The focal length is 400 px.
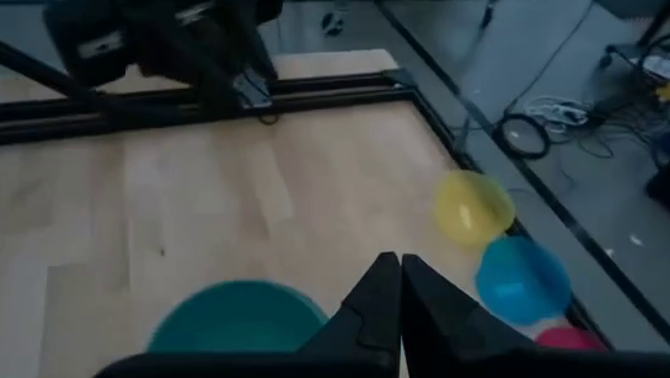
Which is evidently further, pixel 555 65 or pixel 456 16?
pixel 456 16

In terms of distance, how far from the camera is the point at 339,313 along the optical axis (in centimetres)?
7.1

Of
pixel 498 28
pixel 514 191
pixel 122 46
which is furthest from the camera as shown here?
pixel 498 28

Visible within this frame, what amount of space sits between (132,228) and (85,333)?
5.60 inches

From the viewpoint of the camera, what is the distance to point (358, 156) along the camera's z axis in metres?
0.682

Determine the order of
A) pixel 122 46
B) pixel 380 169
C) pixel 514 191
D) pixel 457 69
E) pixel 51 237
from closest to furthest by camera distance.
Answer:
1. pixel 122 46
2. pixel 51 237
3. pixel 380 169
4. pixel 514 191
5. pixel 457 69

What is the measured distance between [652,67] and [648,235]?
134.1 centimetres

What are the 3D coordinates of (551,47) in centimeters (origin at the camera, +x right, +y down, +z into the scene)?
(163.7, -106.9, 297.1)

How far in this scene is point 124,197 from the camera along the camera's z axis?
0.567 m

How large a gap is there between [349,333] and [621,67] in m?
3.533

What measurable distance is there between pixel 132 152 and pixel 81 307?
0.257 metres

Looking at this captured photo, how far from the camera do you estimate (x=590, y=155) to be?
2049mm

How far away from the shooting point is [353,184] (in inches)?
25.10

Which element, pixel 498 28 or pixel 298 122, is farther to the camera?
pixel 498 28

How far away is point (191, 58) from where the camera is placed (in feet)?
0.971

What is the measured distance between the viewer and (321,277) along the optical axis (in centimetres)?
51.7

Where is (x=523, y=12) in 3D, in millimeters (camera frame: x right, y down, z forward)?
(1598, -1491, 3356)

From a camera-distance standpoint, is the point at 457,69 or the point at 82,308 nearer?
the point at 82,308

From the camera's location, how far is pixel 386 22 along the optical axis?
2.871 meters

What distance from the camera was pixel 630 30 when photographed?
3370mm

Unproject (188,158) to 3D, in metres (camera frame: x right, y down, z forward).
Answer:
(-0.225, -0.047, 0.632)

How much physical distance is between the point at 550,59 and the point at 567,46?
362 mm

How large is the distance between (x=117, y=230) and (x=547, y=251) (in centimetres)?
57.4
